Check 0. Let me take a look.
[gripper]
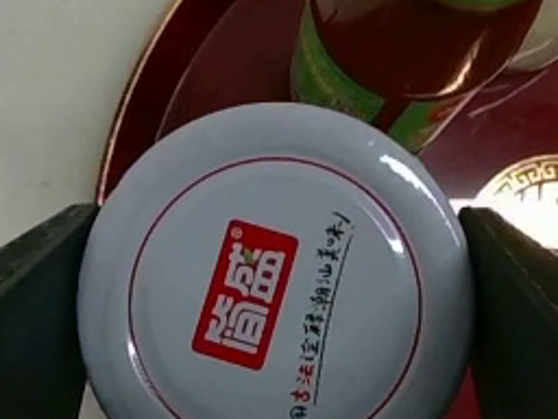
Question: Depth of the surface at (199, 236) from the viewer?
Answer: 132 millimetres or so.

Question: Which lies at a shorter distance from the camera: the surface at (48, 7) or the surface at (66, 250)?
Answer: Pretty sure it's the surface at (66, 250).

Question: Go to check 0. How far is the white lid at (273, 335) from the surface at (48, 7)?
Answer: Looks like 196 millimetres.

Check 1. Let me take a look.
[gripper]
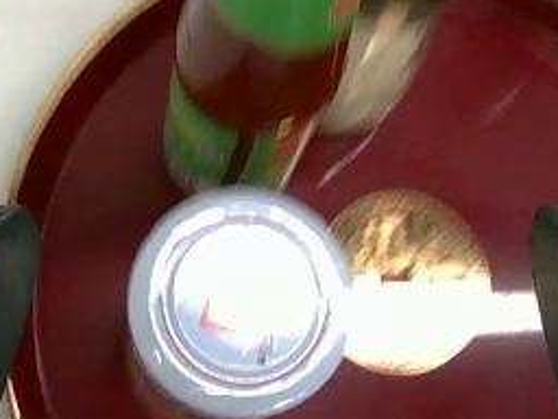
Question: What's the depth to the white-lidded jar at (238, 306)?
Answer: Roughly 233 millimetres from the viewpoint.

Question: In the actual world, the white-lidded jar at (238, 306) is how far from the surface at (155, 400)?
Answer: It comes to 96 millimetres.

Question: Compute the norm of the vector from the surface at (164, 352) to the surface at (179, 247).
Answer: Best guess: 28 millimetres.

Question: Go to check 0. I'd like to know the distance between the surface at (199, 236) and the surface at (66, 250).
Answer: I get 20 millimetres.

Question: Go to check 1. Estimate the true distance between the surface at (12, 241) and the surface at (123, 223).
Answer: The distance is about 191 millimetres.

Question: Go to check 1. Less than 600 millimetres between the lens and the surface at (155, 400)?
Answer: Yep.

